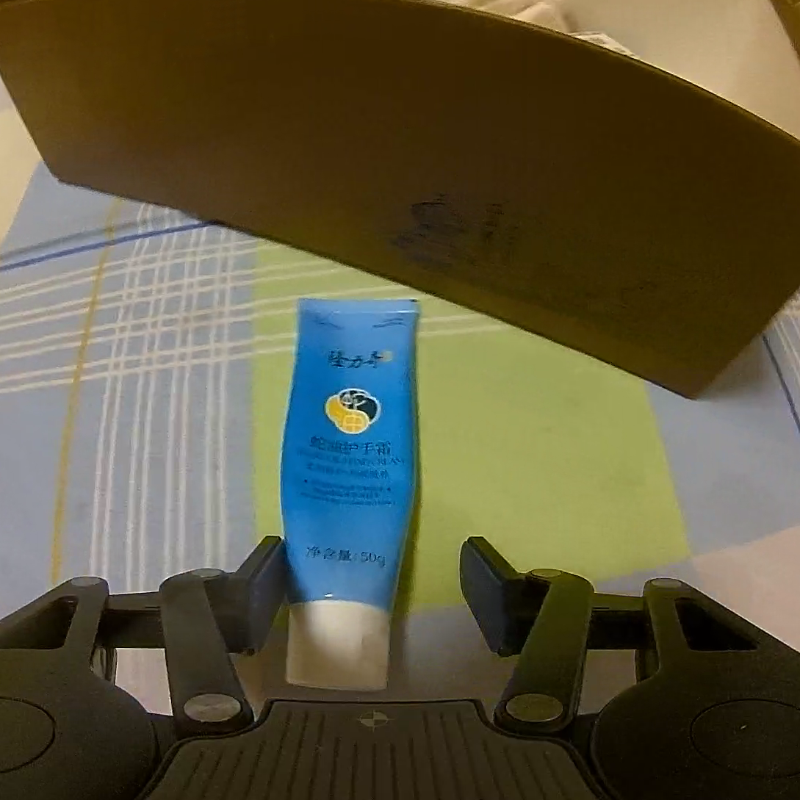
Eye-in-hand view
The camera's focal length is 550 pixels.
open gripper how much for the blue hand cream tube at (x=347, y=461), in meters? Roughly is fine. 0.04m.
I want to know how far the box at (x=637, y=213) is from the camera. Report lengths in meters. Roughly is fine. 0.13m.
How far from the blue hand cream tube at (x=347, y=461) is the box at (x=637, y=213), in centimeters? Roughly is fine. 11cm.
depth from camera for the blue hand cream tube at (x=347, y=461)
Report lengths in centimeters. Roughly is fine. 15cm.
